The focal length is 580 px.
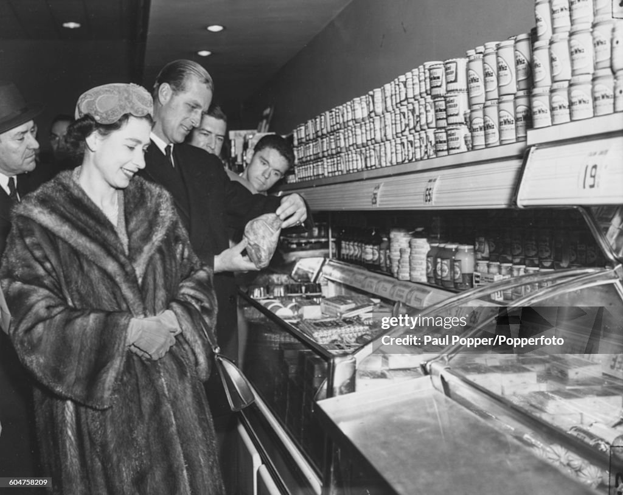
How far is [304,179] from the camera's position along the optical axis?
350cm

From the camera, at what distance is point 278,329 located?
2488mm

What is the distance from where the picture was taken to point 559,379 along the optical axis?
46.9 inches

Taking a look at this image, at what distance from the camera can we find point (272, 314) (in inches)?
90.6

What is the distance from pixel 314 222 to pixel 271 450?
6.75 ft

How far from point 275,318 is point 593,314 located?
4.17ft

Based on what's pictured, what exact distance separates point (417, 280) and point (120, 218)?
43.2 inches

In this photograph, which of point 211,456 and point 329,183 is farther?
point 329,183

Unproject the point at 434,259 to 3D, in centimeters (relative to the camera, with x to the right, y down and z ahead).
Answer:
(44, 4, 210)

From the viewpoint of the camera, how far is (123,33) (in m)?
4.70

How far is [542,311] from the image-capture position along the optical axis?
3.95ft

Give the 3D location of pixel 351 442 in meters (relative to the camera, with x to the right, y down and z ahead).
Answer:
(0.07, 0.33, 0.98)

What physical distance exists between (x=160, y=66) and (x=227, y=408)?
3420 millimetres

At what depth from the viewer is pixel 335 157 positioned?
116 inches

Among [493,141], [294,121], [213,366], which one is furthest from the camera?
[294,121]

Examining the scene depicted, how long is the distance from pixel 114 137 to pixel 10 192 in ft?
2.24

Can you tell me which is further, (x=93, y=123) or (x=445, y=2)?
(x=445, y=2)

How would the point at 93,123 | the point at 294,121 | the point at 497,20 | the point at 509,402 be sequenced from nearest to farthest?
the point at 509,402 < the point at 93,123 < the point at 497,20 < the point at 294,121

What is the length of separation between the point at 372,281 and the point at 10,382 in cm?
154

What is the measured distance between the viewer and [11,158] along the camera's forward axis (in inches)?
87.0

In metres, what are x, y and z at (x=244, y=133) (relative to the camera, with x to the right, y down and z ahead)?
(-0.59, -1.00, 5.13)

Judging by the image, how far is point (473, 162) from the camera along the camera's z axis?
1.47 meters

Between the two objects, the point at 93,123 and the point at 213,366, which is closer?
the point at 93,123
